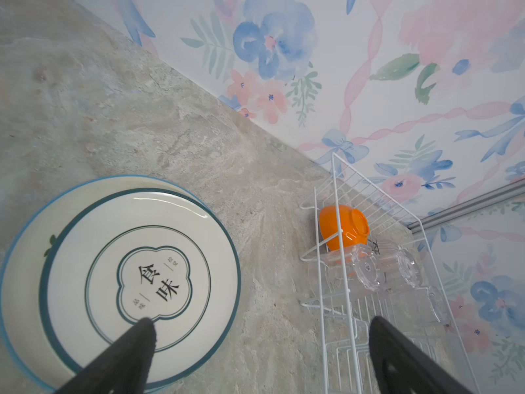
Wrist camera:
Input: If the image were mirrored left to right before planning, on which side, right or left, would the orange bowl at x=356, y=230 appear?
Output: Left.
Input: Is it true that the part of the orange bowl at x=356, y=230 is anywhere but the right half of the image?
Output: No.
